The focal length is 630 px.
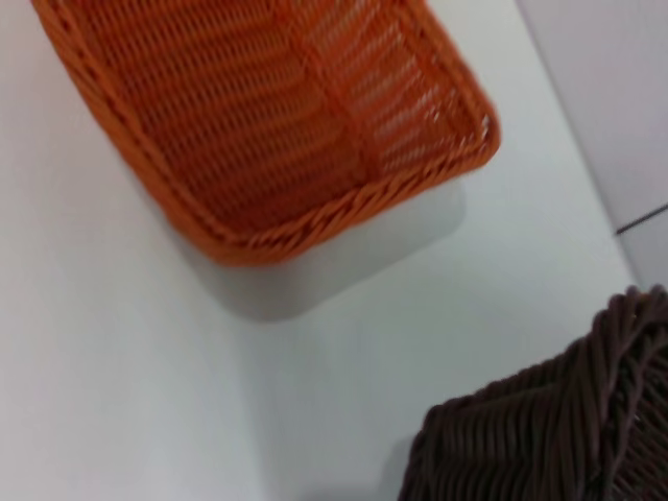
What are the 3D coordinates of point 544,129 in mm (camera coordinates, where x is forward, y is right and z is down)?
(511, 163, -98)

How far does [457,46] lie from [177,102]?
9.37 inches

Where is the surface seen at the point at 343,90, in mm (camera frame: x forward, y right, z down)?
(429, 2, -110)

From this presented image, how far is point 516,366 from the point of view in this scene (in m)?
0.419

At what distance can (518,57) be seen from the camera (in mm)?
528

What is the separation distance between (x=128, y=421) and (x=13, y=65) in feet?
0.686

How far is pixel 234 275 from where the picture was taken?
36.5 centimetres

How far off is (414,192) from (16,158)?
213 millimetres

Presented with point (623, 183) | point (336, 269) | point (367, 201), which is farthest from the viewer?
point (623, 183)

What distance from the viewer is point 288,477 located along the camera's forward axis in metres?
0.338

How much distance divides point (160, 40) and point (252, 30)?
2.47 inches

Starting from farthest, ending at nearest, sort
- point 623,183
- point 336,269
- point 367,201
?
point 623,183 → point 336,269 → point 367,201

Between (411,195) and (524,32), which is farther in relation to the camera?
(524,32)

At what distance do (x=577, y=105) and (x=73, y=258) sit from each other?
0.385m

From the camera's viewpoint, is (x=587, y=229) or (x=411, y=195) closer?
(x=411, y=195)

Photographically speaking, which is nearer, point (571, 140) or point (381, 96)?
point (381, 96)

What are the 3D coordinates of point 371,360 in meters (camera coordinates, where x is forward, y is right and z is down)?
(0.380, 0.018, 0.065)

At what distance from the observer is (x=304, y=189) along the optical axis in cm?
39.7

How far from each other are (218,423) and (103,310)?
0.275 feet

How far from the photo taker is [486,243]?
44.7 centimetres

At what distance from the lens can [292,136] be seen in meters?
0.409

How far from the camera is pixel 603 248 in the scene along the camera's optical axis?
1.611ft

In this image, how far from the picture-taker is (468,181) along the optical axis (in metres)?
0.461
